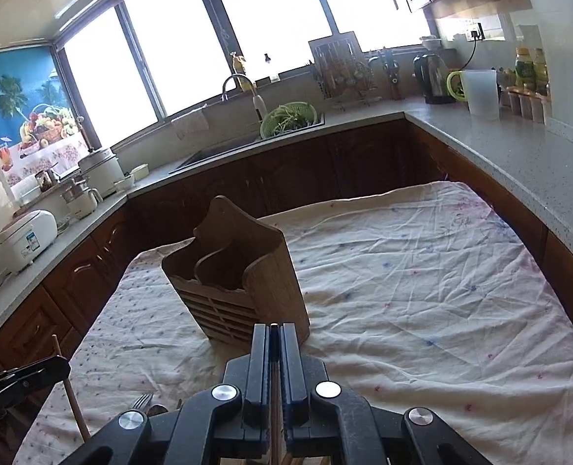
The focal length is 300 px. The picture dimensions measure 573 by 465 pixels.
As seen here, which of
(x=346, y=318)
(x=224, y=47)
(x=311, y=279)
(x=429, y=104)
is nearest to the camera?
(x=346, y=318)

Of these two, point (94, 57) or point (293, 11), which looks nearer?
point (293, 11)

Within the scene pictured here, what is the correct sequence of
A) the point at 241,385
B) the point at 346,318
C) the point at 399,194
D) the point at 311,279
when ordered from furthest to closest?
1. the point at 399,194
2. the point at 311,279
3. the point at 346,318
4. the point at 241,385

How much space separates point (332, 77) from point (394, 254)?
1301 mm

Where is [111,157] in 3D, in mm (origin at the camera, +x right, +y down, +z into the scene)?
(-1124, -505, 1687)

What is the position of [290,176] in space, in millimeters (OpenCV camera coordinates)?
(18, -251, 1341)

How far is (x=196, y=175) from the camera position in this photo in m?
1.38

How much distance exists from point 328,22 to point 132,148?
1590 mm

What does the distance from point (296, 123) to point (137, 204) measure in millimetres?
936

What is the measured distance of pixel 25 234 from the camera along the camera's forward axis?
0.99 m

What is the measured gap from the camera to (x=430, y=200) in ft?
1.74

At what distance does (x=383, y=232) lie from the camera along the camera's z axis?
507mm

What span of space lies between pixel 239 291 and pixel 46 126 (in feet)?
7.53

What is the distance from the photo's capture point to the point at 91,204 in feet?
4.67

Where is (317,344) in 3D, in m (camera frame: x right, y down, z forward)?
(0.038, 0.134, 0.345)

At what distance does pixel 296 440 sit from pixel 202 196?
1453 millimetres

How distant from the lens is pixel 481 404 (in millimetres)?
201

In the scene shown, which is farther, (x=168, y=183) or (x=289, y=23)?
(x=289, y=23)

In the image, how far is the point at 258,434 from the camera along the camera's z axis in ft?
0.21

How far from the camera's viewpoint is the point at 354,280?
42.3cm

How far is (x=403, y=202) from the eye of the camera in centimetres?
55.6

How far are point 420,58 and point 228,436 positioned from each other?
1.40 m

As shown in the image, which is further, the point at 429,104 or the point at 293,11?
the point at 293,11
